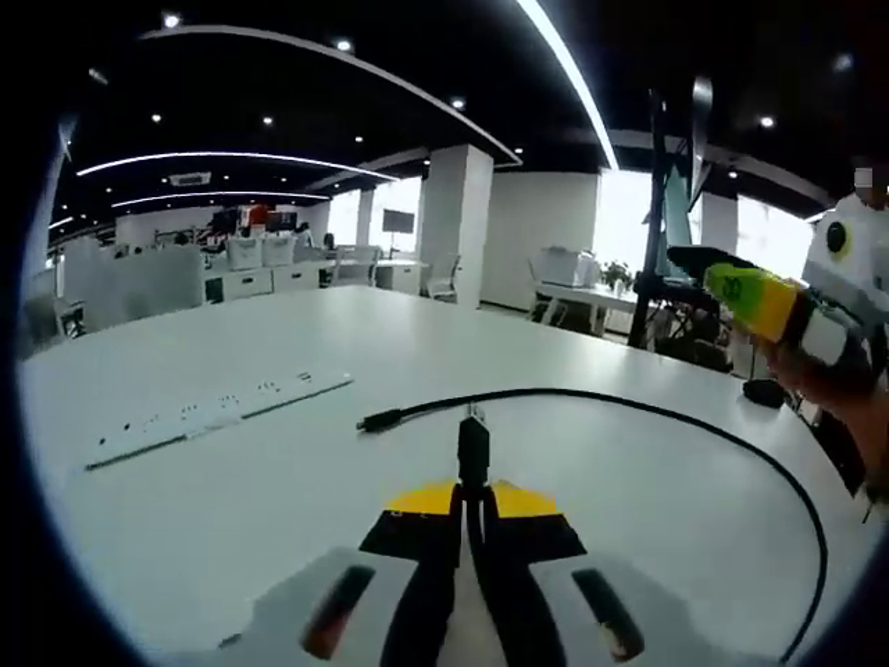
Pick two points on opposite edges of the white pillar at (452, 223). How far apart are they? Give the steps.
Actual span ≈ 101.8 cm
Edge pixels: (420, 220), (487, 228)
Apparent span = √((487 − 420)² + (228 − 220)²) = 67 px
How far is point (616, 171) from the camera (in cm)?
344.5
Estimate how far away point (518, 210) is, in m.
4.71
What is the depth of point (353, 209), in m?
5.57
